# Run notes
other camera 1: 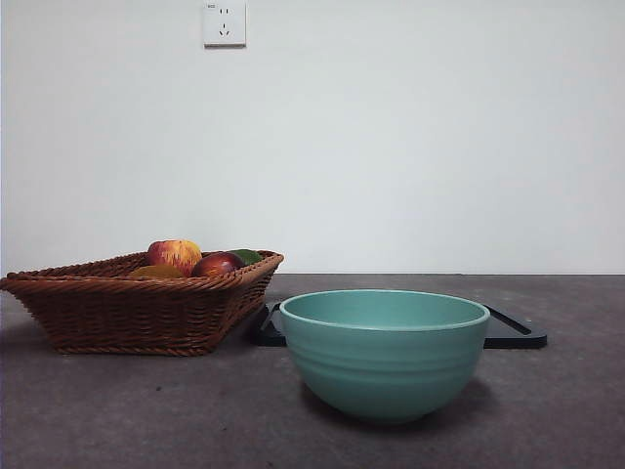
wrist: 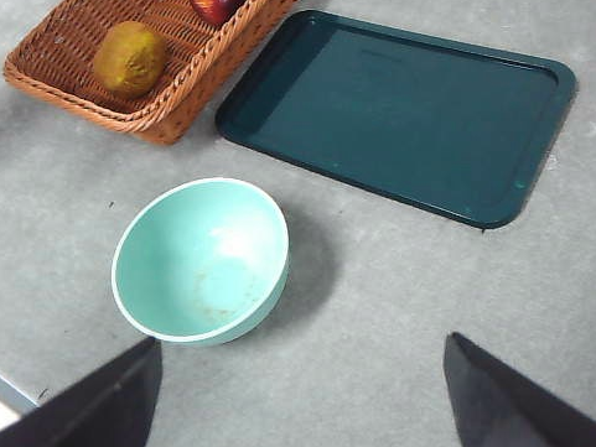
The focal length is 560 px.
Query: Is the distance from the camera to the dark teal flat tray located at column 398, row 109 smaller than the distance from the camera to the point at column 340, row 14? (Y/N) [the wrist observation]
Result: Y
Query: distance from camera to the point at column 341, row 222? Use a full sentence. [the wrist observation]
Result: Measured from the camera, the point at column 341, row 222 is 418 mm away.
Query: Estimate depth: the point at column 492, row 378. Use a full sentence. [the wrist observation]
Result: The distance between the camera and the point at column 492, row 378 comes out to 98 mm.
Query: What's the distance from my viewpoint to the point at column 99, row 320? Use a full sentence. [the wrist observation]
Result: The point at column 99, row 320 has a depth from the camera of 419 mm.
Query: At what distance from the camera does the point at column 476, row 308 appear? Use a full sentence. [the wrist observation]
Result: The z-distance from the camera to the point at column 476, row 308 is 363 mm.
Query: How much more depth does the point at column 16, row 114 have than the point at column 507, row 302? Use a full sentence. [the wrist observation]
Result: The extra depth of the point at column 16, row 114 over the point at column 507, row 302 is 200 mm.
